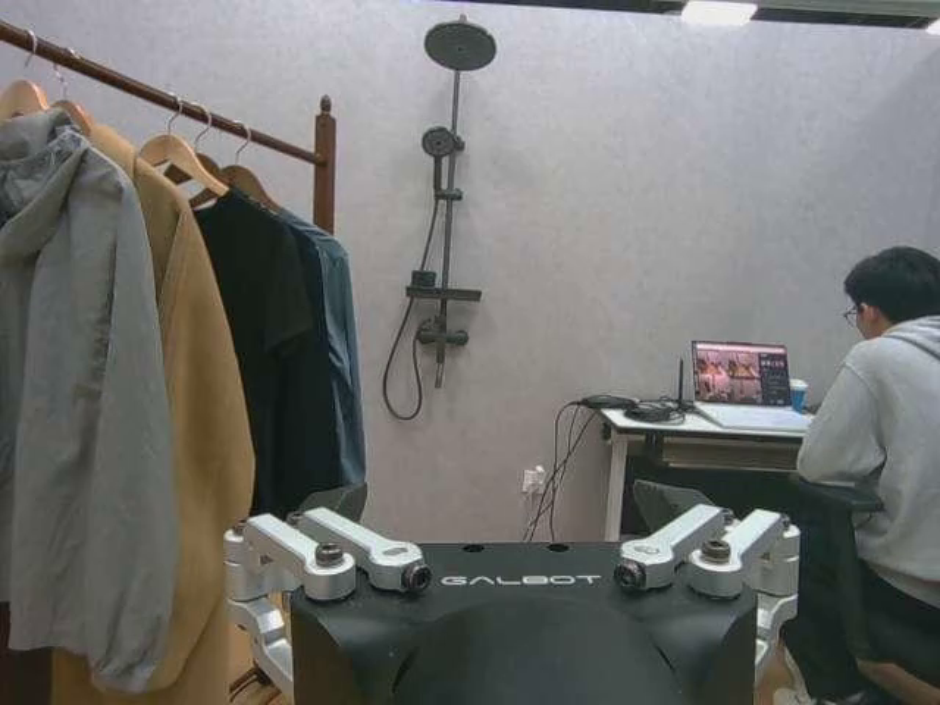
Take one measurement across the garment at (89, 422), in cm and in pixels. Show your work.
Physical span ≈ 62.2 cm
Edges: (89, 147), (89, 663)
Span in pixels = 663 − 147 = 516 px
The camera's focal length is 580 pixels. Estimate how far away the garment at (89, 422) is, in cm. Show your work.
Distance from the camera = focal length × physical span ÷ span in pixels = 580 × 62.2 ÷ 516 = 69.9 cm
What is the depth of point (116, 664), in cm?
66.5
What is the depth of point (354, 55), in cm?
214.5
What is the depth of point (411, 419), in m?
2.286
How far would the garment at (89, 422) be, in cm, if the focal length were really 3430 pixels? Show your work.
Distance from the camera = focal length × physical span ÷ span in pixels = 3430 × 62.2 ÷ 516 = 413.5 cm
